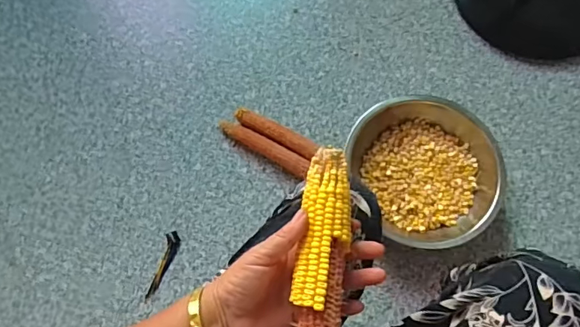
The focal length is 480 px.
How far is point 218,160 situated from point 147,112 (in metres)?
0.18

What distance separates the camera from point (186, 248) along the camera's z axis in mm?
856

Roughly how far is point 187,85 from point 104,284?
0.41m

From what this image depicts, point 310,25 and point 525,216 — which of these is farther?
point 310,25

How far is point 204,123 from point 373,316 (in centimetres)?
48.0

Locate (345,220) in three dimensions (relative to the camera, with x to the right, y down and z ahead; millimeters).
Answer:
(46, 48, 397)

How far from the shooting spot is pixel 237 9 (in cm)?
104.2

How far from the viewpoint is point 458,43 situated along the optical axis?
1.01 meters

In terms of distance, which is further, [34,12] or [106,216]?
[34,12]

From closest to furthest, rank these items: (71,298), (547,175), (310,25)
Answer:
(71,298), (547,175), (310,25)

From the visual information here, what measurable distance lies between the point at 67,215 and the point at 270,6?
59.5 cm

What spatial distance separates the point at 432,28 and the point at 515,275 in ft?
2.35

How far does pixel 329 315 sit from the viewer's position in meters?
0.38

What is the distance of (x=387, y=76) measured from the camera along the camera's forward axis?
98.3 cm

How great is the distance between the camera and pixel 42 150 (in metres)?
0.92

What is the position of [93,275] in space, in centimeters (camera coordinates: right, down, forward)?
(-34.5, 19.7, 84.0)

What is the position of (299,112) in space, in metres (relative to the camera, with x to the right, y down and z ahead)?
(0.019, -0.101, 0.955)

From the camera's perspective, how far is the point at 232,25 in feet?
3.36

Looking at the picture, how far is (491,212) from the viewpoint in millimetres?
827

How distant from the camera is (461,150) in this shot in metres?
0.90

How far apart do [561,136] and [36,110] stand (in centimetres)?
103.6

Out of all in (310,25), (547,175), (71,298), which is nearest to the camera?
(71,298)

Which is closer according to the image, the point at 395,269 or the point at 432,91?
the point at 395,269
